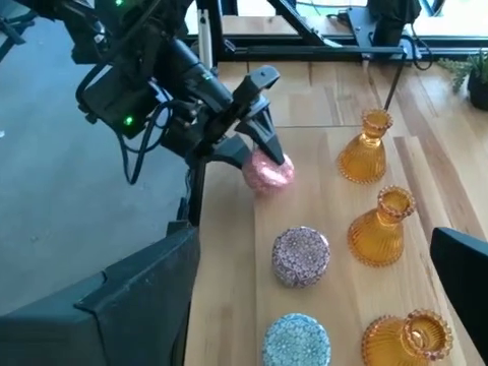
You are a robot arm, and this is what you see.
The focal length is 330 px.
The camera is separated from the mauve holder by 35.3 cm.
The real-world width of the mauve holder is close to 6.2 cm.
